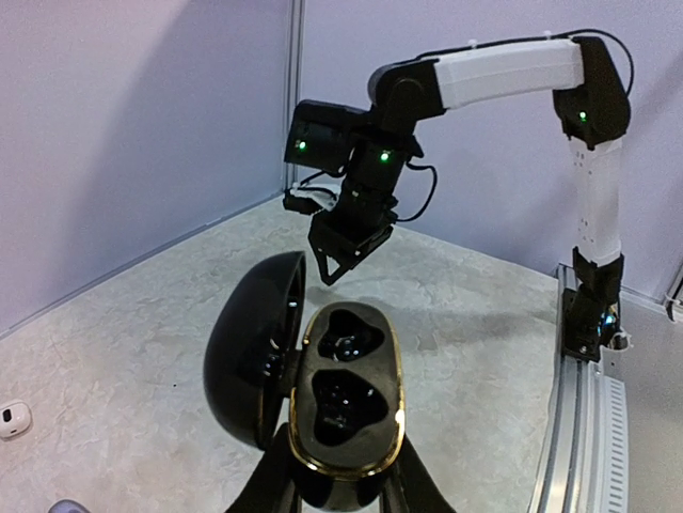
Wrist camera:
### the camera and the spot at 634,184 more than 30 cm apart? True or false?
true

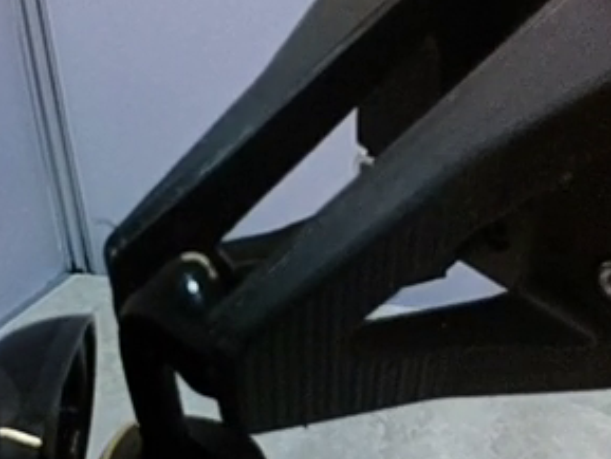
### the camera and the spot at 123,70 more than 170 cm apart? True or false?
false

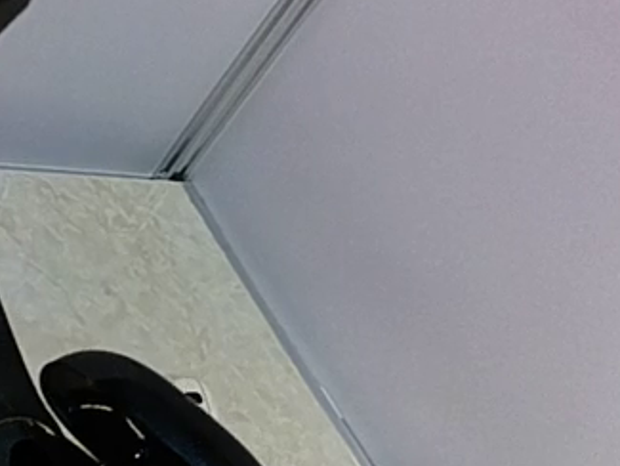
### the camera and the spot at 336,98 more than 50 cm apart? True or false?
true

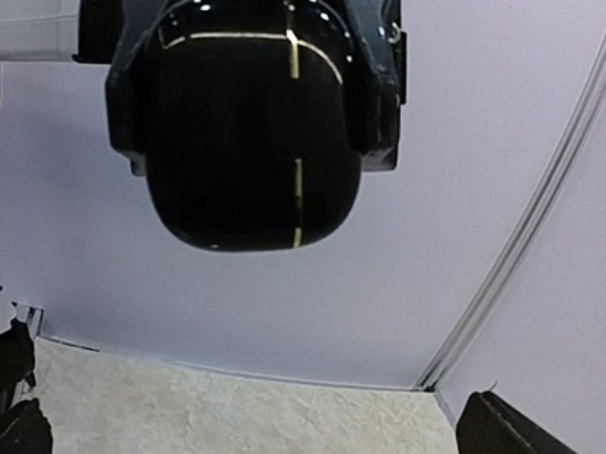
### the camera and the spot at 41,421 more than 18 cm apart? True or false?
false

